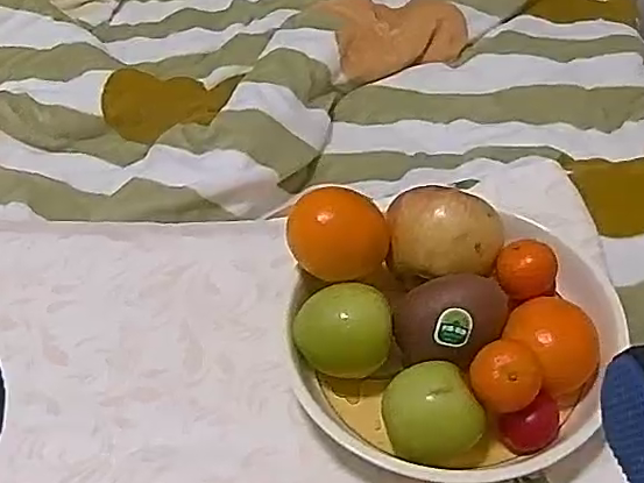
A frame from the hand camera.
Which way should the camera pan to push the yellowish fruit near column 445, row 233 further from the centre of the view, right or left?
left
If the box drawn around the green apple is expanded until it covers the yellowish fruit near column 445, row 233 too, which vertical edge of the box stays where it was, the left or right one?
left
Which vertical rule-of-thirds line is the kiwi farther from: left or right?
left
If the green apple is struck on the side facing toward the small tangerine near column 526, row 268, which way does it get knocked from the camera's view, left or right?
left
